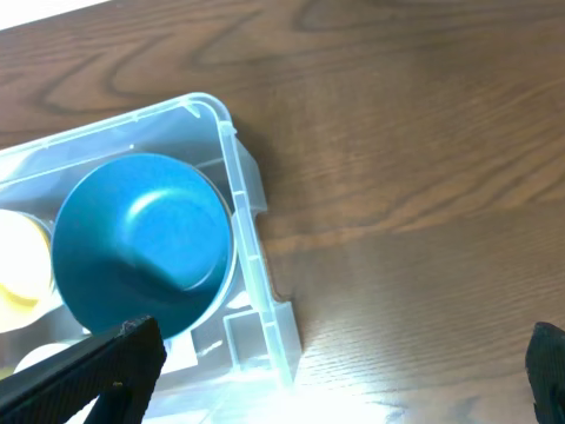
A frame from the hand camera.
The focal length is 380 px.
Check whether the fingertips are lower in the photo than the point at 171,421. Nope
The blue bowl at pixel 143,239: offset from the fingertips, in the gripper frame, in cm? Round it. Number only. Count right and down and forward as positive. (-21, 12, 27)
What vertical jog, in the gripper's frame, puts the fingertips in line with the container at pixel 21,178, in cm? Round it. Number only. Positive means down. 5
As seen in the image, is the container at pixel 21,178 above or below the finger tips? Above
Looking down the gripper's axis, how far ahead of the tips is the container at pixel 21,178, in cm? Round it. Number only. 25
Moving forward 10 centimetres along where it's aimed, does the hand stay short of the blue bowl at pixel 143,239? Yep
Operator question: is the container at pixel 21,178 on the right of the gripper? Nope
